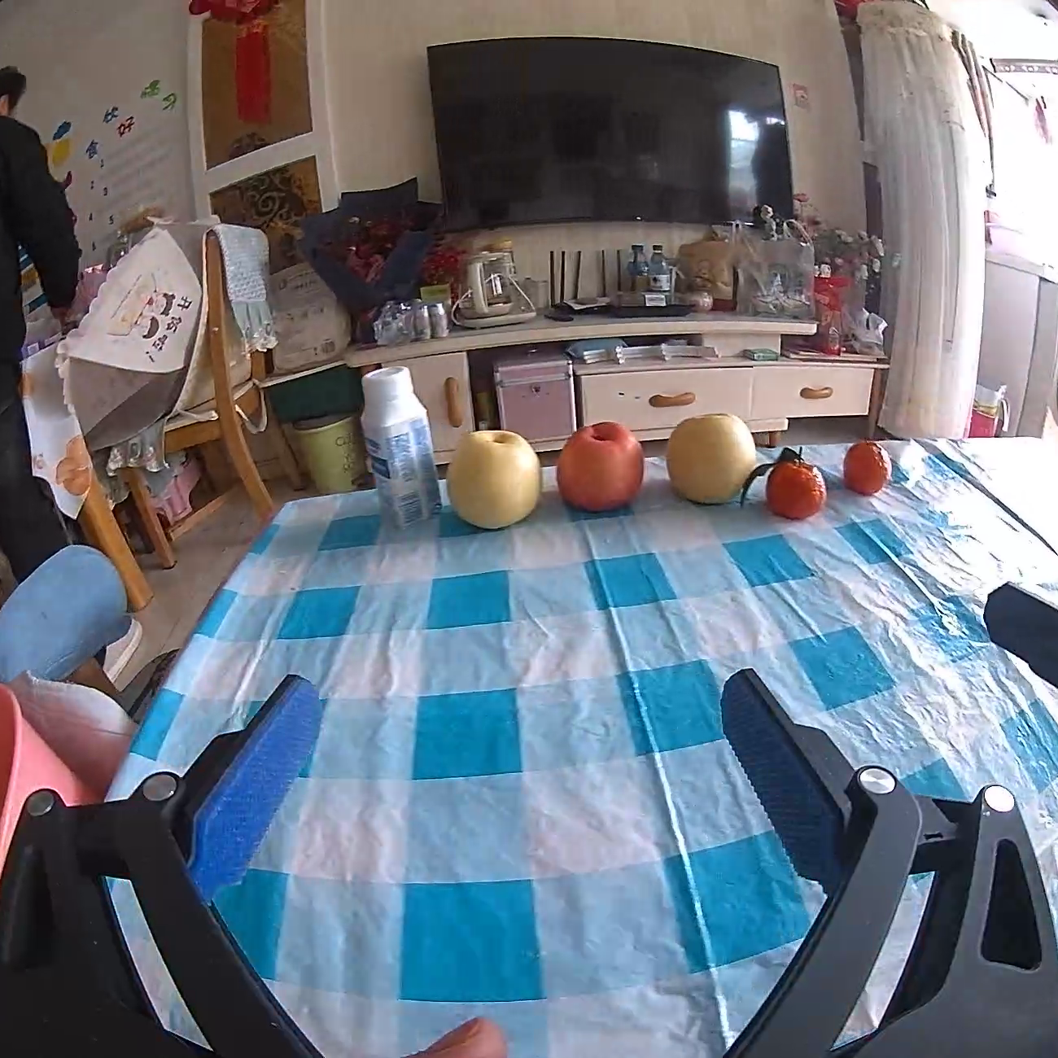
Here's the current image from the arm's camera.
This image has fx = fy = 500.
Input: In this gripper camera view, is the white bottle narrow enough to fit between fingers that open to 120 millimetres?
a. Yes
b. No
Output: a. Yes
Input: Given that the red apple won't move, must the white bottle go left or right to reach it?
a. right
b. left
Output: a. right
